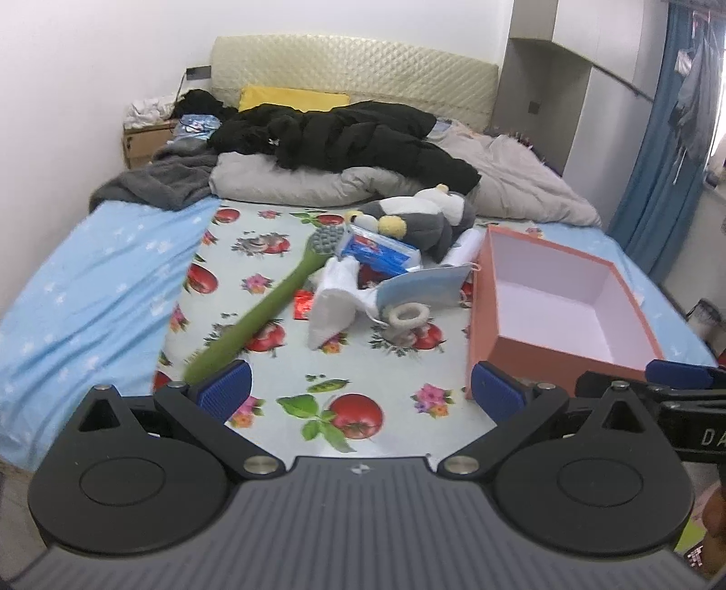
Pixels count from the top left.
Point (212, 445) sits 6.3 cm from the camera.
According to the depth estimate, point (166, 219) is 73.5 cm from the camera.
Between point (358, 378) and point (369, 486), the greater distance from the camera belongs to point (358, 378).
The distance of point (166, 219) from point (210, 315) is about 39.6 cm.
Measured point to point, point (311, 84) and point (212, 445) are 213.4 cm apart.
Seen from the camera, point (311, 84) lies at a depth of 177.7 cm.
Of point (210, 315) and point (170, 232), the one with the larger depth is point (170, 232).
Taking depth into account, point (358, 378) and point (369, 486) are 41.4 cm apart.
